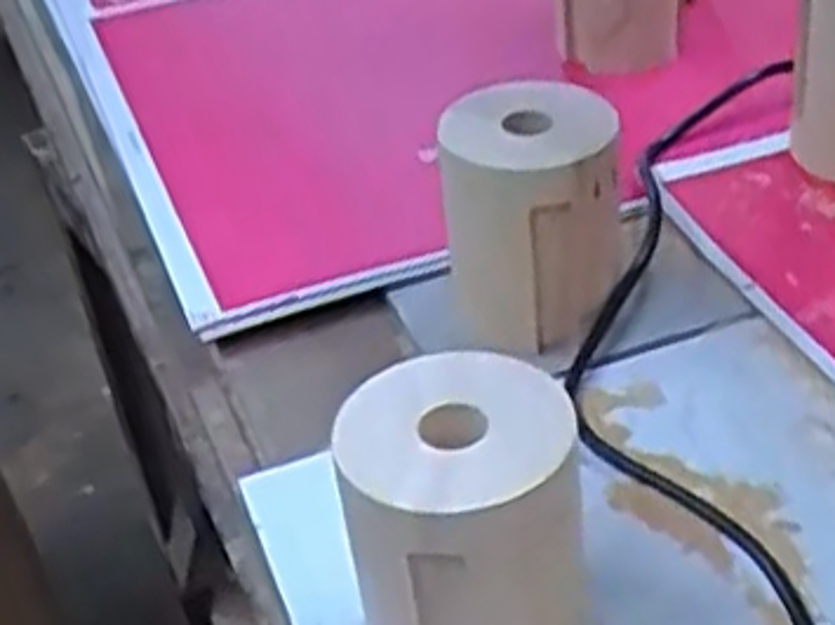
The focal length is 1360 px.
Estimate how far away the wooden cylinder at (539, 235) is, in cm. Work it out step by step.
Opposite edges: (526, 81), (532, 359)
Physical size ≈ 12.9 cm
Size in the image = √((532 - 526)² + (359 - 81)²) = 278 px
Depth = focal length · physical size / size in the image = 1360 · 12.9 / 278 = 63.1 cm
